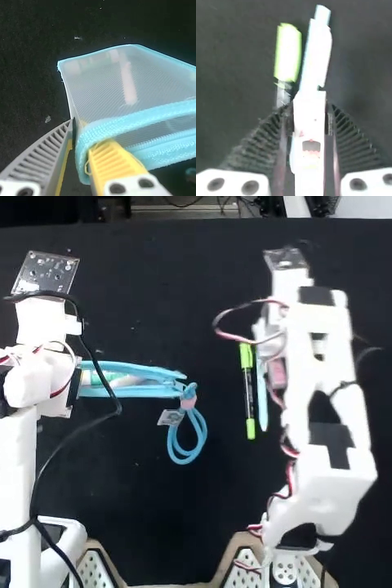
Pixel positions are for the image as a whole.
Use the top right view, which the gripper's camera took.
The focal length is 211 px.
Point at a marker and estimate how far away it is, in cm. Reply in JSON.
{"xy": [287, 51], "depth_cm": 15.5}
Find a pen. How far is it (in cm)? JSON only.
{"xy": [315, 56], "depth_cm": 15.9}
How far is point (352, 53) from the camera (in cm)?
16.4
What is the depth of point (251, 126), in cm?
18.6
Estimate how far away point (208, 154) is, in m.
0.196
